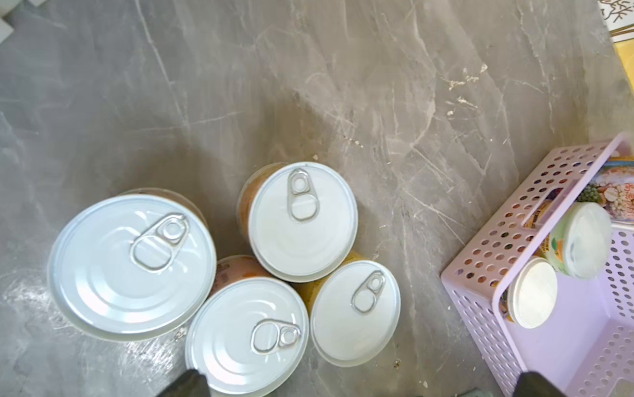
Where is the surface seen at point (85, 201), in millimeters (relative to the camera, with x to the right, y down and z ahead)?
(-146, 2, 227)

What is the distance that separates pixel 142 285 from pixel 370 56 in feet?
0.793

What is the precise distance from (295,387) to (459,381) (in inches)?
8.12

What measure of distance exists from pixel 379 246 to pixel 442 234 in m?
0.081

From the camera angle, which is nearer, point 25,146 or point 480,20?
point 25,146

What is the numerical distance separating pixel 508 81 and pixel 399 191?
0.192 m

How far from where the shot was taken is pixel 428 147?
0.320 m

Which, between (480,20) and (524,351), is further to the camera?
(524,351)

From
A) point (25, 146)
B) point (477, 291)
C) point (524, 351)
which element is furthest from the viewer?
point (524, 351)

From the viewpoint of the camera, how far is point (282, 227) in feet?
0.693

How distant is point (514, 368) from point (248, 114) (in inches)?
13.40

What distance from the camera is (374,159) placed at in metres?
0.299

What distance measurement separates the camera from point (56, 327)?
22.7 centimetres

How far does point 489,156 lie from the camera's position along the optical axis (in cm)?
35.2

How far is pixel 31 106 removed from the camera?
0.707ft

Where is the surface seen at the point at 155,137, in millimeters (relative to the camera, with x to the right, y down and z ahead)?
(-108, -39, 238)

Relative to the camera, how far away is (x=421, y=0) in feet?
1.004

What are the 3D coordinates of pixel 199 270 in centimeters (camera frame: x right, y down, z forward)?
(-6.6, 3.9, 19.5)

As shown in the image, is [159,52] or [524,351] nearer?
[159,52]

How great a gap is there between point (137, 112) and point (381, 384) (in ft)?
1.014

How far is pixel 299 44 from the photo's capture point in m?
0.268

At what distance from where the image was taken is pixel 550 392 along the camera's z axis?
7.4cm

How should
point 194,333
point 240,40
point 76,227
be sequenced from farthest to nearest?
1. point 240,40
2. point 194,333
3. point 76,227
